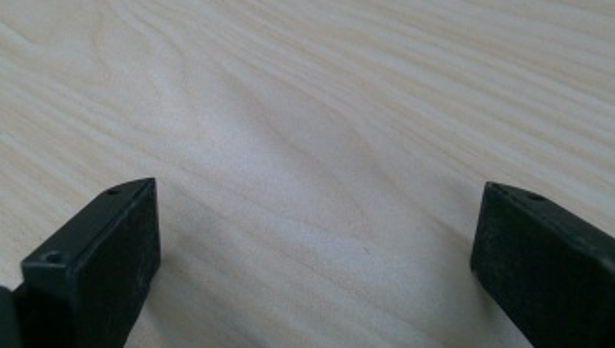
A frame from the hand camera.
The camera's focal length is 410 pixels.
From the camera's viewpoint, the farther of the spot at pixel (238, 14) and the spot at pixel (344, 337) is the spot at pixel (238, 14).
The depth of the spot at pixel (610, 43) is 14.7 centimetres.
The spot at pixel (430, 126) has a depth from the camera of 12.6 centimetres.
